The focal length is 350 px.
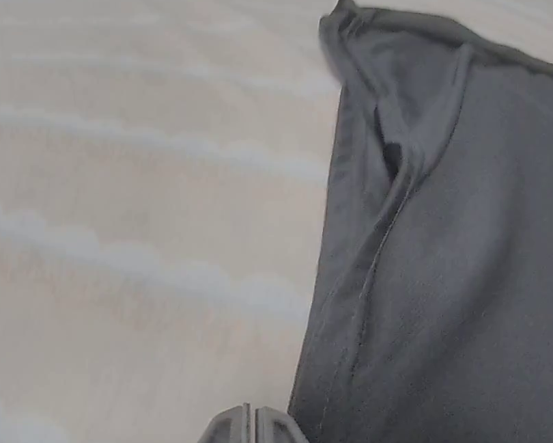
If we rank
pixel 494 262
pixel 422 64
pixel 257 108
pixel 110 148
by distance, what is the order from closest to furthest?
pixel 494 262, pixel 110 148, pixel 257 108, pixel 422 64

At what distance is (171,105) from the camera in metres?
0.206

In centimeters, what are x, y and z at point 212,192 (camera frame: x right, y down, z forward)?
(-3.0, -1.4, 16.6)

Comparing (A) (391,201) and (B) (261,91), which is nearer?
(A) (391,201)

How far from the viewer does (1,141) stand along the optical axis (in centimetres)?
17.6

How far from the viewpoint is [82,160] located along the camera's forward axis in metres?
0.171

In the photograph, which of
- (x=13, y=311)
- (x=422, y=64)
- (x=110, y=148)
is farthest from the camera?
(x=422, y=64)

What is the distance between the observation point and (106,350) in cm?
11.5

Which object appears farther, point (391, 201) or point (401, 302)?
point (391, 201)

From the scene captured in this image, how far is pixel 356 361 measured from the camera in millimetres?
115

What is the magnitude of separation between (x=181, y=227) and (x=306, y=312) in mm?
65

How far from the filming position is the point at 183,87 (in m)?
0.218

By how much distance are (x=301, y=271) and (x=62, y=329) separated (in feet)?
0.320

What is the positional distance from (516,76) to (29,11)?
0.508m

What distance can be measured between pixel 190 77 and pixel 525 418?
25.5 centimetres

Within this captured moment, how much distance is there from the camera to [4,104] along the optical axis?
0.198 metres

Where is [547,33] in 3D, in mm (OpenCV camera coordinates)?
(411, -283, 424)

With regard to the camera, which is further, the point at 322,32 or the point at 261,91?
the point at 322,32

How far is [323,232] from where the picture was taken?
0.514ft

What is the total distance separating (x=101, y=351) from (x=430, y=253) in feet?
0.454

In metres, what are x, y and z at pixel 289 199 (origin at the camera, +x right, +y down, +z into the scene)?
(0.006, -0.011, 0.168)

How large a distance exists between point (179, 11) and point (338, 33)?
0.494ft

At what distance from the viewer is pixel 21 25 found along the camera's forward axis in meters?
0.283
